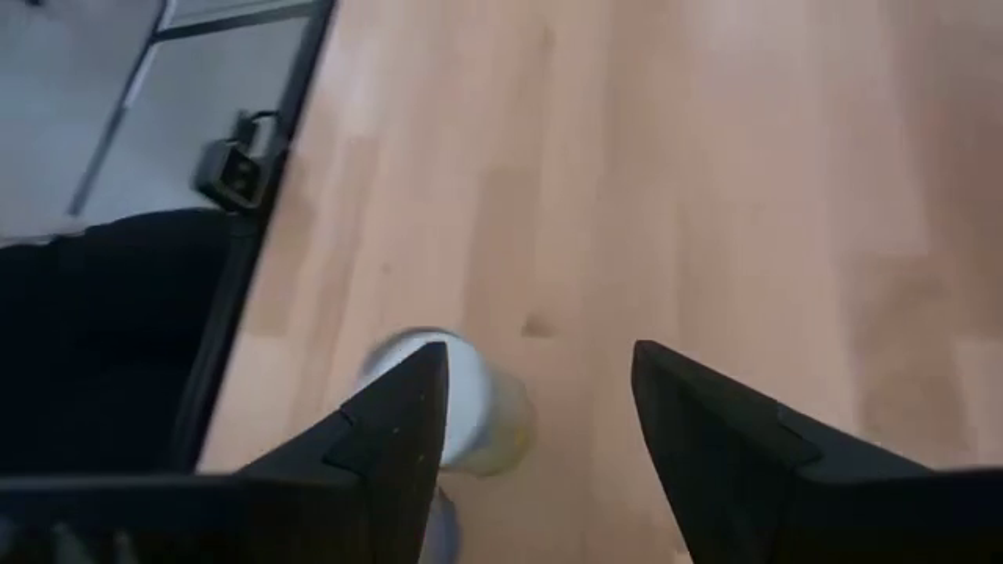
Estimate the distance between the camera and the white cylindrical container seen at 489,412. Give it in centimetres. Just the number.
23.2
